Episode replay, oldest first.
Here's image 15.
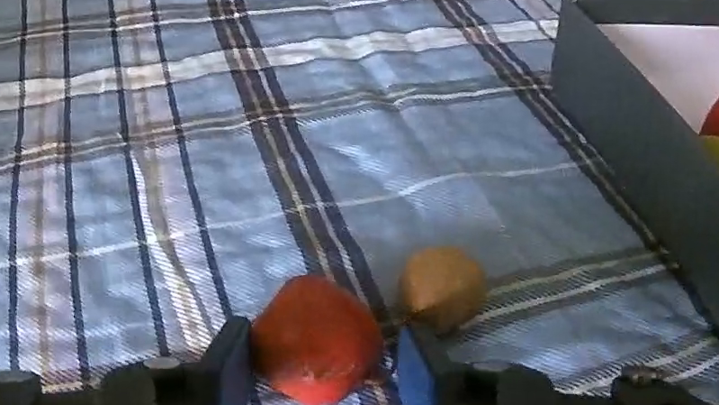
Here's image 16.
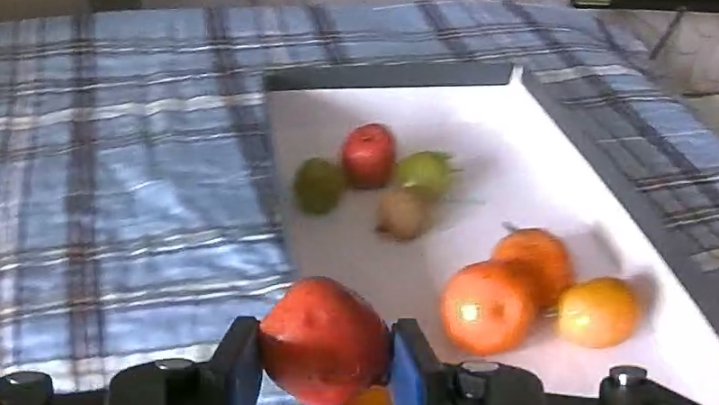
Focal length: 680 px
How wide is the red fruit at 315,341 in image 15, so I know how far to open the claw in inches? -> 1
